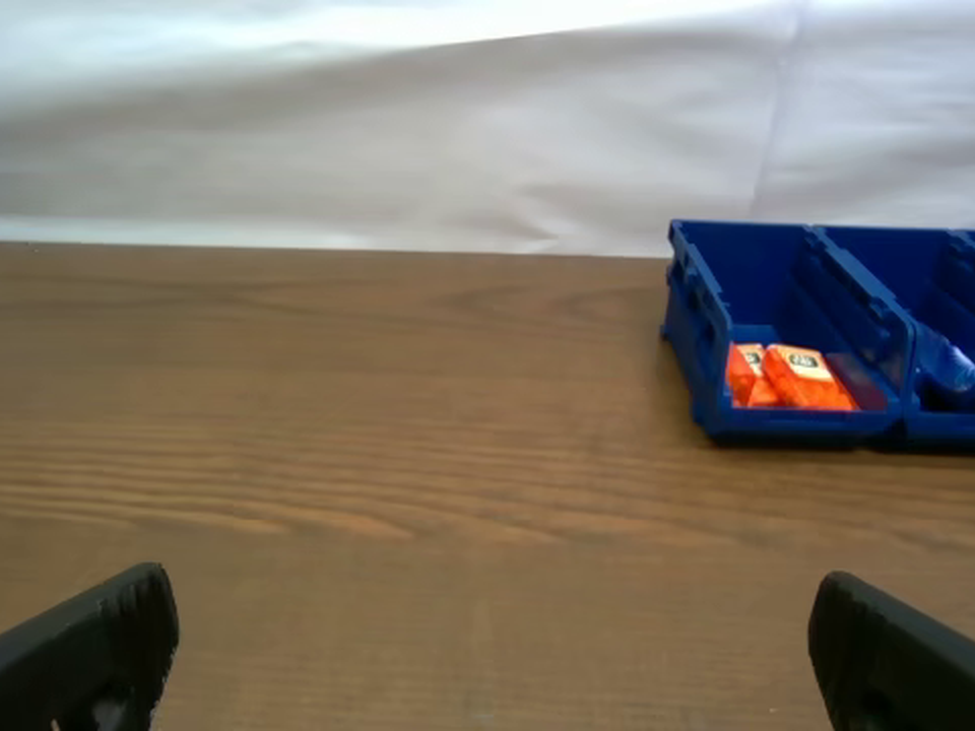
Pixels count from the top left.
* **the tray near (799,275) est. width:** 14.9 cm
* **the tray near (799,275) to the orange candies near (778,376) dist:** 11.0 cm
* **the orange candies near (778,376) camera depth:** 38.4 cm
